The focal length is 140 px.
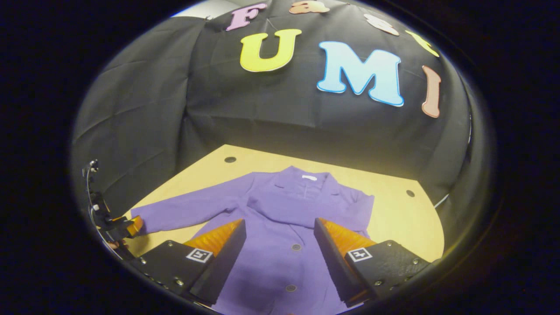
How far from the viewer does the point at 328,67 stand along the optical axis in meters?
0.423

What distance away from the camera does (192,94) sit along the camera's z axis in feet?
2.230

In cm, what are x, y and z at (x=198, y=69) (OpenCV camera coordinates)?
(-51.6, -65.3, 58.7)

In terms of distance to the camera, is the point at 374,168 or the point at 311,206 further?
the point at 374,168

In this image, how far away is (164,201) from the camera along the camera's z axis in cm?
29.7

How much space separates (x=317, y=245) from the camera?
0.256 metres

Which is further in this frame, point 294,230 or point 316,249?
point 294,230

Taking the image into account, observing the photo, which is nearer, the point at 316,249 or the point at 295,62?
the point at 316,249

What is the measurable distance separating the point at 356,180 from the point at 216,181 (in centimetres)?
54.6

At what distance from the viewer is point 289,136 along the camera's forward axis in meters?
0.626

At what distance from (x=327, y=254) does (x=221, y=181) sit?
1.443 ft

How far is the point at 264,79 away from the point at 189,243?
0.676m

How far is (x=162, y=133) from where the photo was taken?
68.2 cm

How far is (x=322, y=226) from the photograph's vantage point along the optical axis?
0.401ft

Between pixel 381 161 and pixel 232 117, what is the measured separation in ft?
2.543

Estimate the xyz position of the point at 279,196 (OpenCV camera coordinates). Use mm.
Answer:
(-3, 117, 401)

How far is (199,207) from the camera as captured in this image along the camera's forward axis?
32.2 cm

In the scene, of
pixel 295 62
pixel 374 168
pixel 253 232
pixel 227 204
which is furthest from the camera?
pixel 374 168

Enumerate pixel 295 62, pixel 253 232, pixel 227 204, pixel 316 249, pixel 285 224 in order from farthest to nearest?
1. pixel 295 62
2. pixel 227 204
3. pixel 285 224
4. pixel 253 232
5. pixel 316 249

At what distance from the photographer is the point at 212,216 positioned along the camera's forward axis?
0.300 metres

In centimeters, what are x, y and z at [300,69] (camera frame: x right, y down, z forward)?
(8.3, -43.6, 47.1)

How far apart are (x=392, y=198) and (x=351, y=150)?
297 millimetres

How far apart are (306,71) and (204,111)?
2.013 ft
